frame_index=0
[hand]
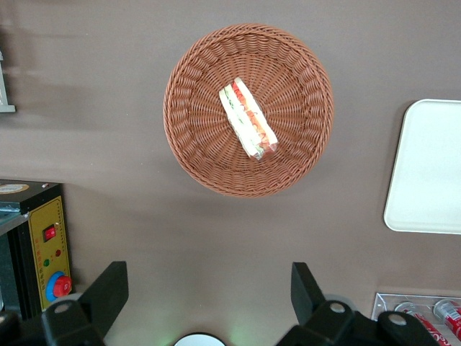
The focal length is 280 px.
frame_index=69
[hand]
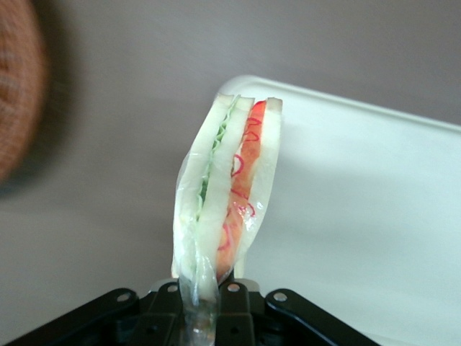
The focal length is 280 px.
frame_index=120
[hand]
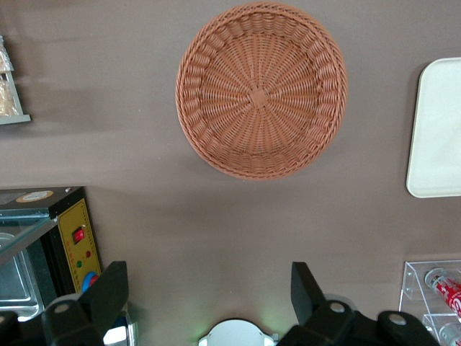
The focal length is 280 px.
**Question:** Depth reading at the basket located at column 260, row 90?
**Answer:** around 0.51 meters

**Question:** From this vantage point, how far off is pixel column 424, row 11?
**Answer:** around 0.48 meters

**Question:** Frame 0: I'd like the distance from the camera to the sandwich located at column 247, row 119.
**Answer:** around 0.44 meters

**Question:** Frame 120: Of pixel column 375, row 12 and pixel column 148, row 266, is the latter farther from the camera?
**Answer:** yes

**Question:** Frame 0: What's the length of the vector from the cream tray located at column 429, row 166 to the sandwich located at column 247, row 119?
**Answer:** around 0.38 meters

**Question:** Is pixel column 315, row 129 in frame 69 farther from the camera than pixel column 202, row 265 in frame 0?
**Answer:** no

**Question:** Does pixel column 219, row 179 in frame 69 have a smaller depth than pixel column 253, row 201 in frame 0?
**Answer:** yes

